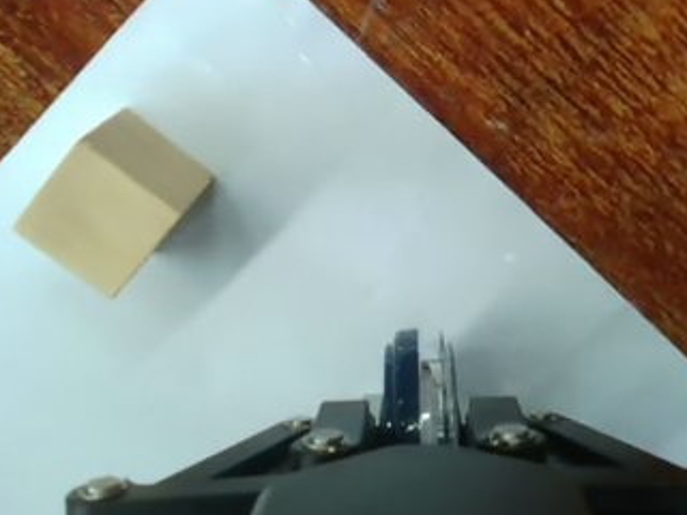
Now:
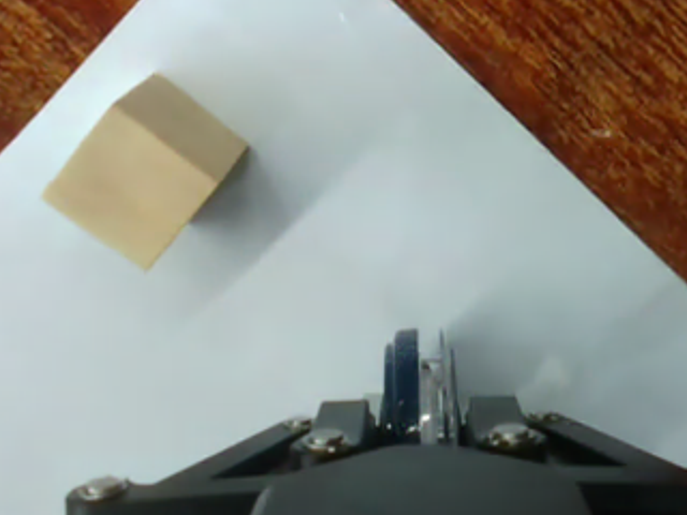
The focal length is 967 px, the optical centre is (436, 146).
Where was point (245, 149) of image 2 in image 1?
[211, 180]
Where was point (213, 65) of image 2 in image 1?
[180, 101]
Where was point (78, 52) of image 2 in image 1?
[51, 89]
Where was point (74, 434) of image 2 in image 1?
[48, 458]
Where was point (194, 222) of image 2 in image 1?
[160, 250]
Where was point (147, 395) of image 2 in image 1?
[118, 420]
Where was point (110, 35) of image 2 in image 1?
[81, 73]
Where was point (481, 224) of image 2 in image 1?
[439, 252]
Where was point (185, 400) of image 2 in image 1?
[156, 424]
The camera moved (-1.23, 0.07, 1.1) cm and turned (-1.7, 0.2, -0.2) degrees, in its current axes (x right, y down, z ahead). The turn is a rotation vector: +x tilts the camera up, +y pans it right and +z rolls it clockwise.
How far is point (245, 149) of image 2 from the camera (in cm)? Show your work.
Match in image 1: (211, 180)
Lens distortion: small
With the camera's turn undone = (211, 180) rotated by (1.7, -0.2, 0.2) degrees = (208, 151)
Shift in x = 208 - 245 = -37 px
Pixels from centre = 208 - 436 = -228 px
Depth = (focal length * move right - pixels from centre * move ahead) / shift = (967 * (-1.23) - (-228) * 1.1) / (-37) = (-1189.41 - (-250.8)) / (-37) = -938.61 / (-37) = 25.4 cm
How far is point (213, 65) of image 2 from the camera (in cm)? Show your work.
Match in image 1: (180, 101)
Lens distortion: small
With the camera's turn undone = (180, 101) rotated by (1.7, -0.2, 0.2) degrees = (176, 71)
Shift in x = 176 - 213 = -37 px
Pixels from centre = 176 - 436 = -260 px
Depth = (focal length * move right - pixels from centre * move ahead) / shift = (967 * (-1.23) - (-260) * 1.1) / (-37) = (-1189.41 - (-286)) / (-37) = -903.41 / (-37) = 24.4 cm
